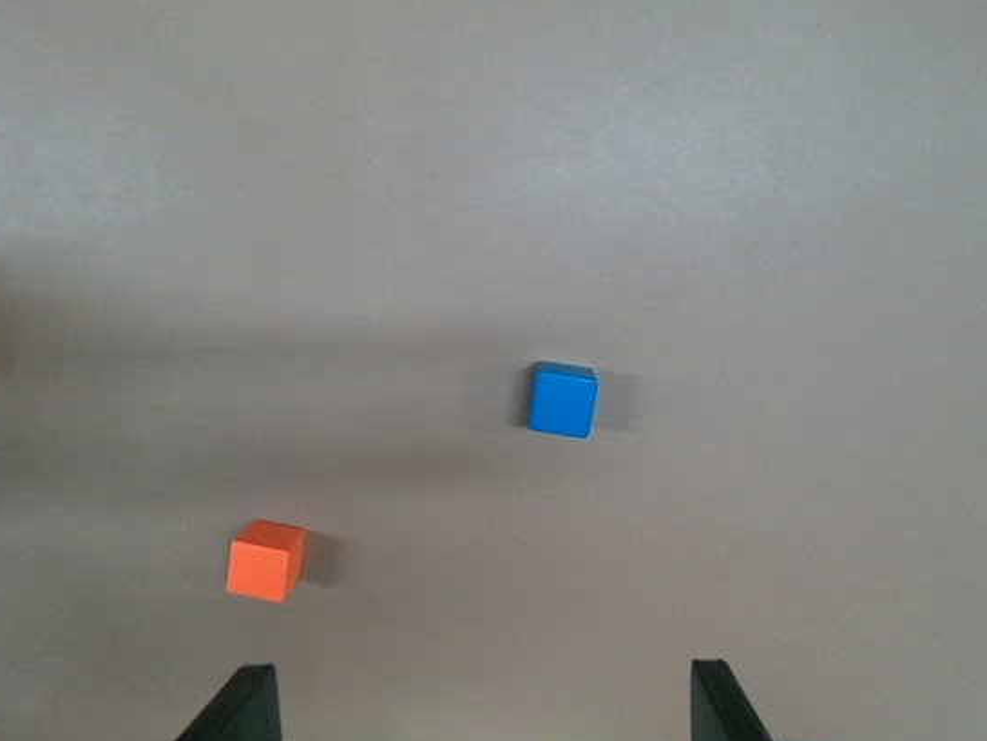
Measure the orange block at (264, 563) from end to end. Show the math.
Actual span ≈ 6.6 cm
Endpoints: (258, 596), (273, 522)
Span in the image = sqrt((273 - 258)^2 + (596 - 522)^2) = 76 px
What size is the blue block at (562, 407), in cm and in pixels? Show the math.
Actual span ≈ 5.6 cm
Endpoints: (559, 434), (568, 365)
Span in the image = sqrt((568 - 559)^2 + (434 - 365)^2) = 70 px
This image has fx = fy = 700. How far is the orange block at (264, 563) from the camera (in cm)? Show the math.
Distance from the camera = focal length * actual span / span in the image = 700 * 6.6 / 76 = 60.8 cm
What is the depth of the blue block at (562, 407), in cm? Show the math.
Distance from the camera = focal length * actual span / span in the image = 700 * 5.6 / 70 = 56.0 cm
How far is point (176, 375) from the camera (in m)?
0.611
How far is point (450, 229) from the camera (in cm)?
57.7
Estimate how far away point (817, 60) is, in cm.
54.1
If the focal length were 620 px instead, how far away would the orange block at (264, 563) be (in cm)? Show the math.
Distance from the camera = focal length * actual span / span in the image = 620 * 6.6 / 76 = 53.8 cm
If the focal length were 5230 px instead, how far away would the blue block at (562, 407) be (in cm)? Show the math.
Distance from the camera = focal length * actual span / span in the image = 5230 * 5.6 / 70 = 418.4 cm
